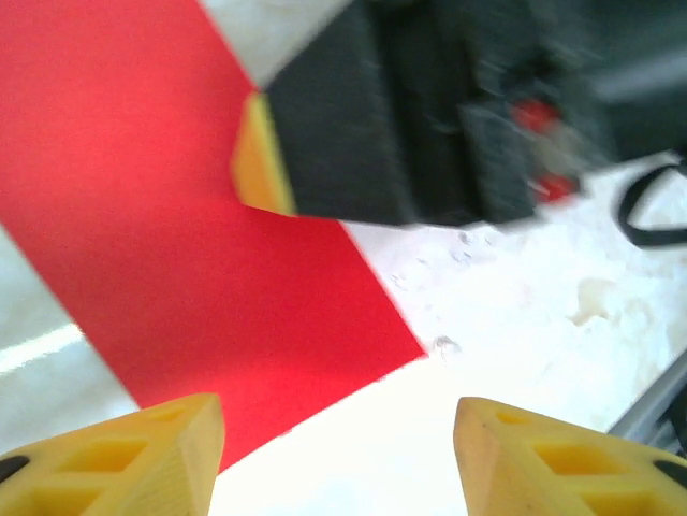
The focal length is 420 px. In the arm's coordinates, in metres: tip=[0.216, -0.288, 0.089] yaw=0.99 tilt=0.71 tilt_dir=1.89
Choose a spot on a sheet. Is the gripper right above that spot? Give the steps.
Sheet: pixel (193, 247)
Spot straight below the gripper: (244, 364)
Offset right in the image ~ -0.020 m
Offset up in the image ~ 0.045 m
Image right, in the arm's axes = (cos(yaw), sin(yaw)) = (cos(0.99), sin(0.99)) = (0.549, 0.836)
Image up, in the arm's axes = (-sin(yaw), cos(yaw)) = (-0.836, 0.549)
Move = offset right * image right + offset up * image up = -0.020 * (0.549, 0.836) + 0.045 * (-0.836, 0.549) = (-0.049, 0.008) m
Target = tip + move = (0.216, -0.288) + (-0.049, 0.008) = (0.167, -0.280) m
Length of the move = sqrt((-0.049)**2 + 0.008**2) = 0.050 m
Lined up (within 0.02 m)? 0.050 >= 0.02, so no
